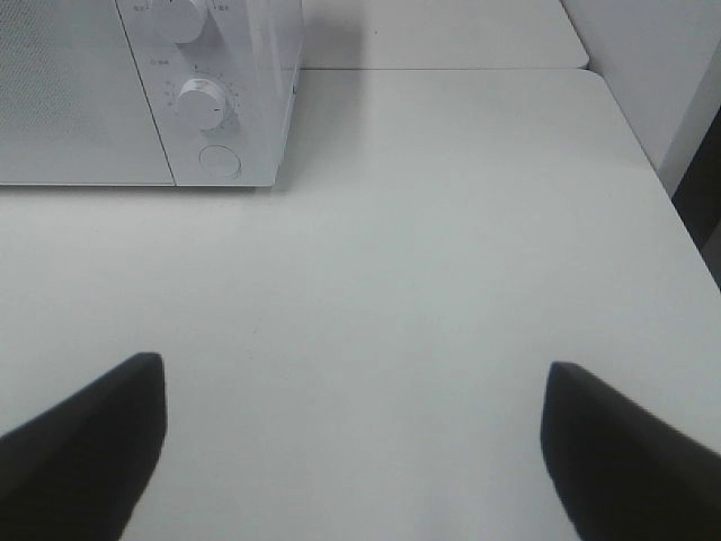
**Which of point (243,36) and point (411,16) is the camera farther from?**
Point (411,16).

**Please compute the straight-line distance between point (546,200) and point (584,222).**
Around 0.040m.

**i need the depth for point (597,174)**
Around 0.545m.

